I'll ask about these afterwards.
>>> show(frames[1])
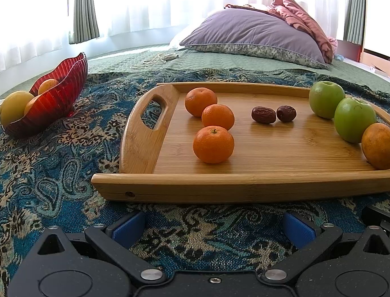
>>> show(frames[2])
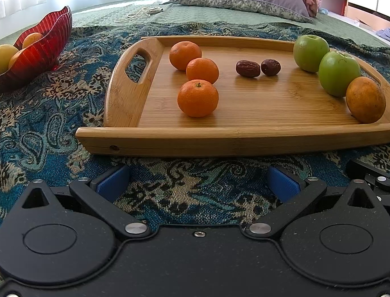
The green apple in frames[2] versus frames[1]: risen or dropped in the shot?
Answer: risen
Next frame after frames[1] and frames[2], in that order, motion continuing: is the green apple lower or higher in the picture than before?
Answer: higher
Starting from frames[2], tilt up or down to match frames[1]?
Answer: up
